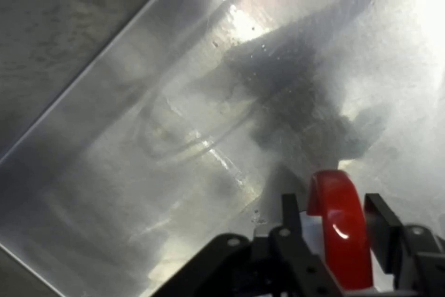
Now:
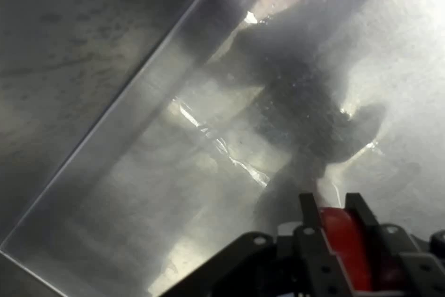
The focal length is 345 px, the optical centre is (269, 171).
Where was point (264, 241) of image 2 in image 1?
on the gripper
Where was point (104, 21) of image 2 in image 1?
out of view
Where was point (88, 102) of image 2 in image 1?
[64, 50]
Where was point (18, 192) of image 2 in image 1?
out of view
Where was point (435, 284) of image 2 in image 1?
on the gripper
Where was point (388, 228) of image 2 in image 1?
on the gripper
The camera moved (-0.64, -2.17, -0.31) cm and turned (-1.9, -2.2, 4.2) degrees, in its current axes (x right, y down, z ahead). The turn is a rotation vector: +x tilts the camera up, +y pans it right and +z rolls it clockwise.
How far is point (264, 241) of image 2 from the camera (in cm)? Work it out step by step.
Same point in image 1: it moves with the camera, so can't triangulate
Estimated depth ≈ 11.8 cm
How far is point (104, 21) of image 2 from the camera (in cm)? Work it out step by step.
Same point in image 1: out of view, so can't triangulate
Estimated depth ≈ 11.9 cm
